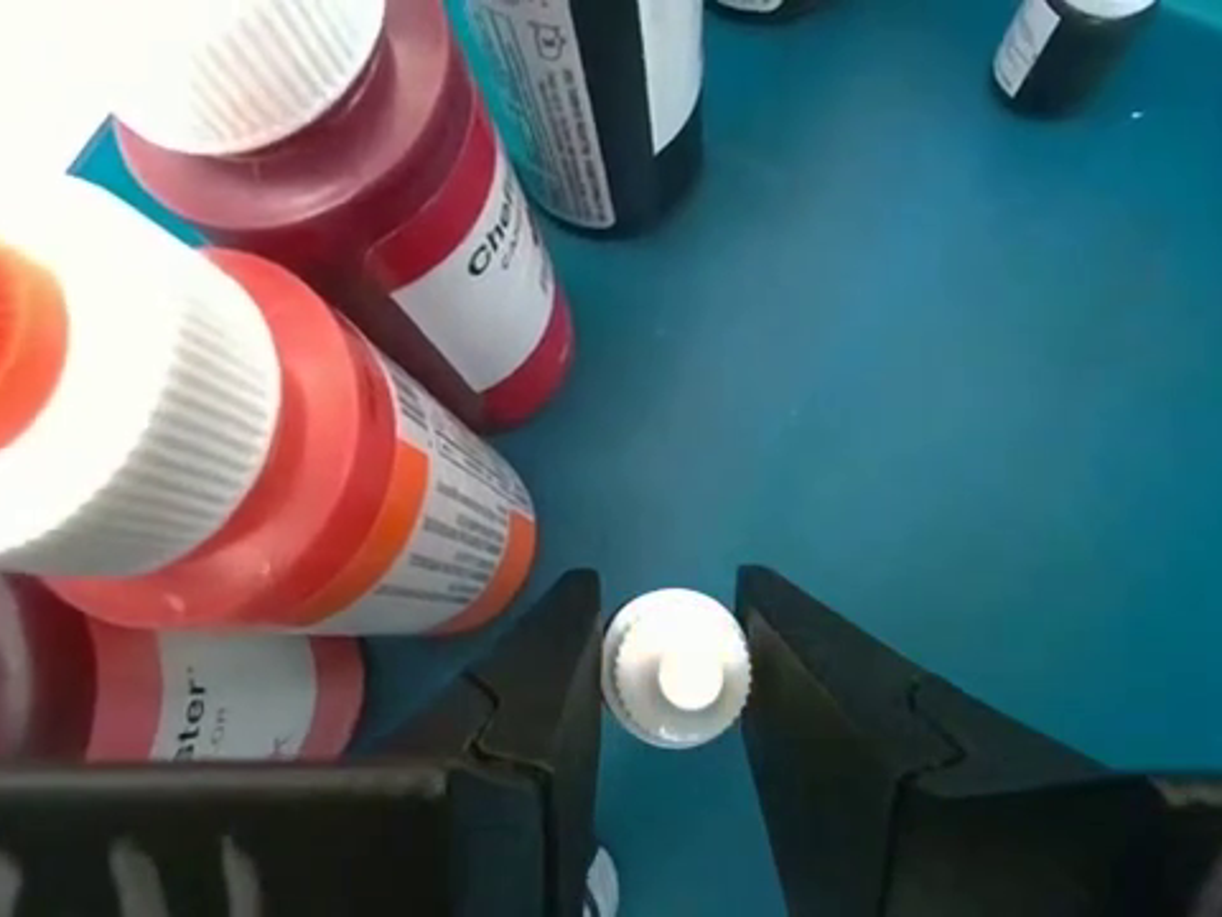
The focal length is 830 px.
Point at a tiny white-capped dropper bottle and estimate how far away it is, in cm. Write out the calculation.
Location: (678, 673)
Edges: (675, 589), (675, 747)
Span in the image = 747 - 589 = 158 px
Real span ≈ 1.7 cm
Distance from the camera = focal length × real span / span in the image = 830 × 1.7 / 158 = 8.9 cm
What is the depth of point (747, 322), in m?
0.15
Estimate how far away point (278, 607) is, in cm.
7.2
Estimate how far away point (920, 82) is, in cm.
15.4
